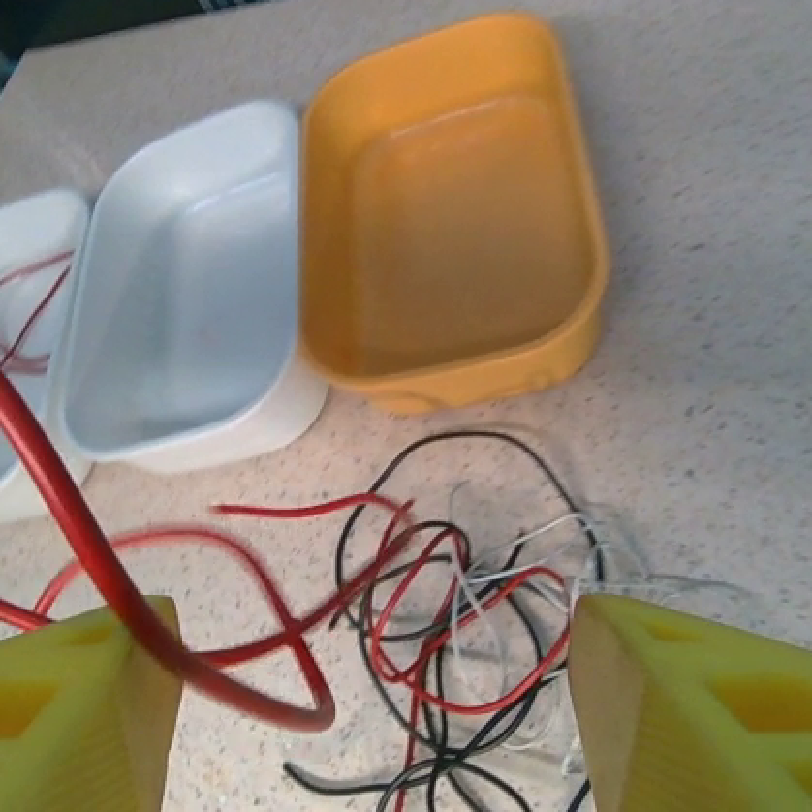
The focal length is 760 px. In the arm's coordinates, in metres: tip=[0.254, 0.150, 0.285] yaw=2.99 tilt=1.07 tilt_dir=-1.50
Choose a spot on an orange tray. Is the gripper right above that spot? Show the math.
Orange tray: pixel (448, 212)
Spot straight below the gripper: (628, 771)
Offset right in the image ≈ -0.052 m
Offset up in the image ≈ 0.314 m
Image right, in the arm's axes = (cos(yaw), sin(yaw)) = (cos(2.99), sin(2.99)) = (-0.989, 0.151)
Image up, in the arm's axes = (-sin(yaw), cos(yaw)) = (-0.151, -0.989)
Move = offset right × image right + offset up × image up = -0.052 × (-0.989, 0.151) + 0.314 × (-0.151, -0.989) = (0.004, -0.318) m
Target = tip + move = (0.254, 0.150) + (0.004, -0.318) = (0.258, -0.168) m
Length of the move = √(0.004² + (-0.318)²) = 0.318 m
Lined up (within 0.02 m)? 0.318 ≥ 0.02, so no
